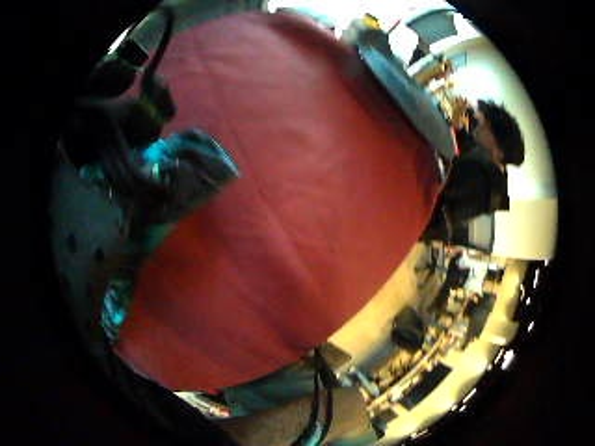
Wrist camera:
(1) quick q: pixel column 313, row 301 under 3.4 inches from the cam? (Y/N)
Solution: N
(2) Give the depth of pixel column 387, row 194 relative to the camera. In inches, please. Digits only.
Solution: 8.9
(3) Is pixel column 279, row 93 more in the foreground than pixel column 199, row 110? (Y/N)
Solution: N
